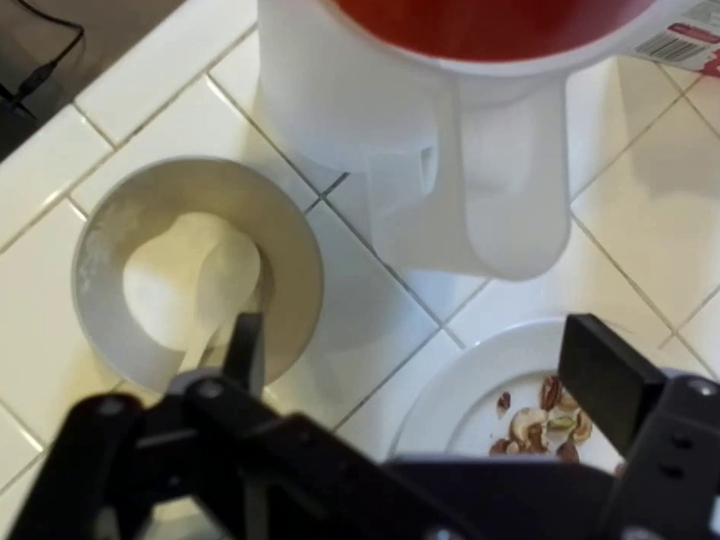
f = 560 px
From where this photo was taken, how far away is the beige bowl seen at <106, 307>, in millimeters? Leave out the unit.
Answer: 280
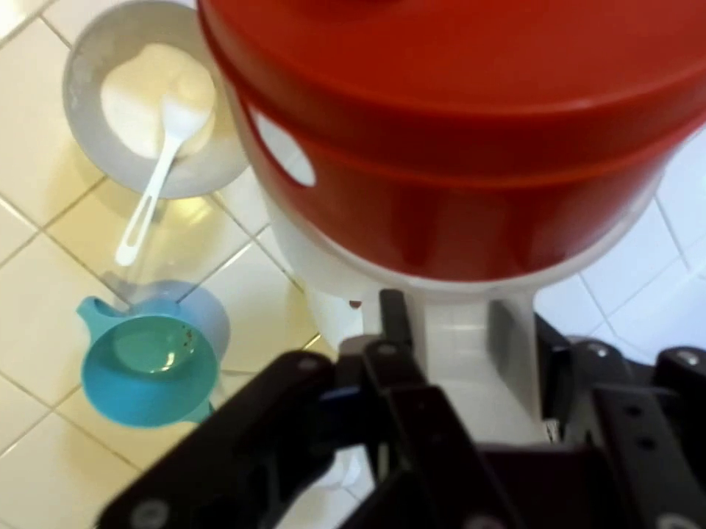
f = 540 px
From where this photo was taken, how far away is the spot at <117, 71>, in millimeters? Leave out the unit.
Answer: 372
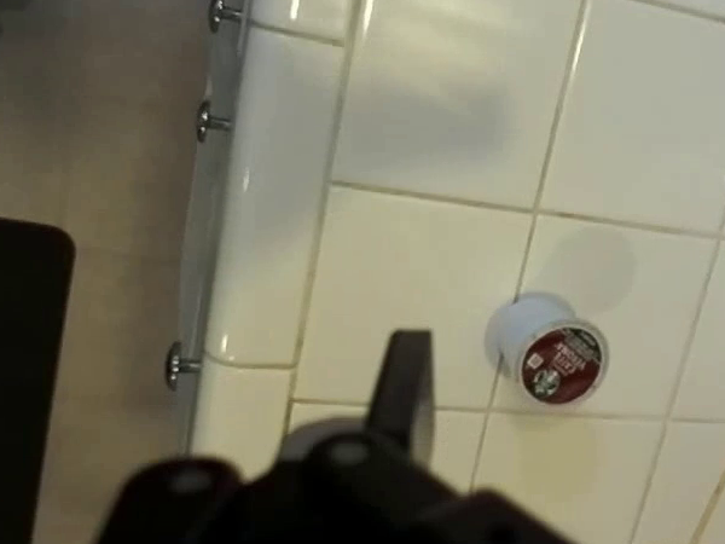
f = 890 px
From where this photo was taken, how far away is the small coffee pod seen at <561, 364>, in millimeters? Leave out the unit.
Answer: 415
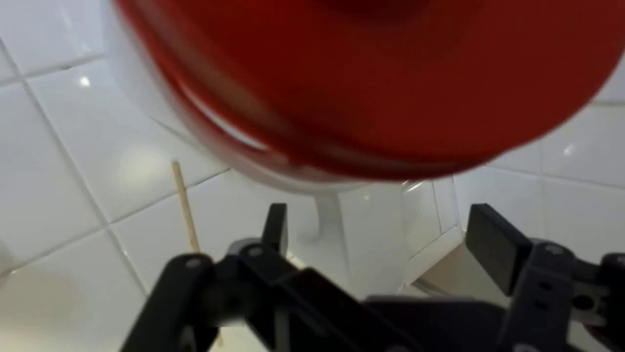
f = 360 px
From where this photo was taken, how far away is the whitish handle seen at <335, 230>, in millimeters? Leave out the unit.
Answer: 382
